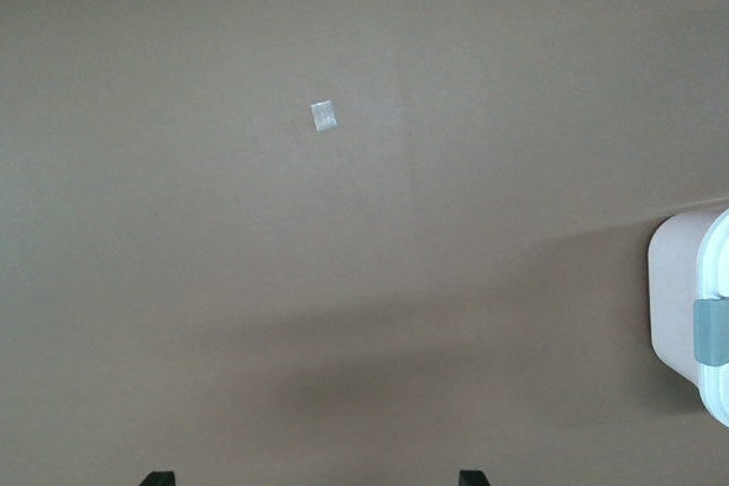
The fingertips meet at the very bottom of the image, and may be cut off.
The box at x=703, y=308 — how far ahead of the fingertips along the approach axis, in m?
0.29 m
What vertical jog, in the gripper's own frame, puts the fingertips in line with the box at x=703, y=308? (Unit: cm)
3 cm up
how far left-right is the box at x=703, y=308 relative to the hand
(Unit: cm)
34 cm to the right
